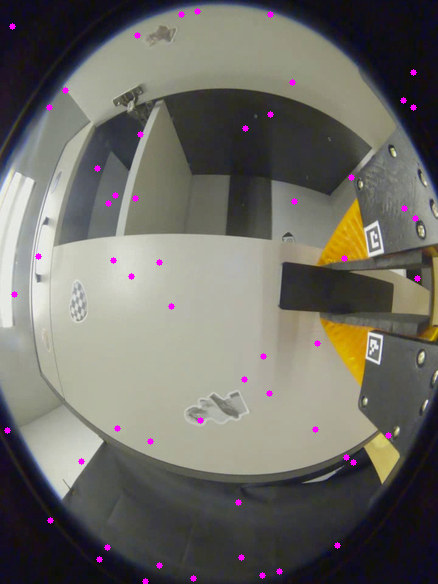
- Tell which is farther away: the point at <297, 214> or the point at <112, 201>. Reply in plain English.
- The farther one is the point at <297, 214>.
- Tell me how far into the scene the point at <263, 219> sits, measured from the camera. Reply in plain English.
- Somewhere near 0.270 m.
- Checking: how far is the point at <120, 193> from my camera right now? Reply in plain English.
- Roughly 0.166 m from the viewpoint.
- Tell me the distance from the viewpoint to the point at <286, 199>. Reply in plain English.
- Depth: 0.266 m.
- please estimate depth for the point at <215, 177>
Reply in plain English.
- Its depth is about 0.269 m.
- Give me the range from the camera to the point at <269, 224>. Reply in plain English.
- The point at <269, 224> sits about 0.271 m away.
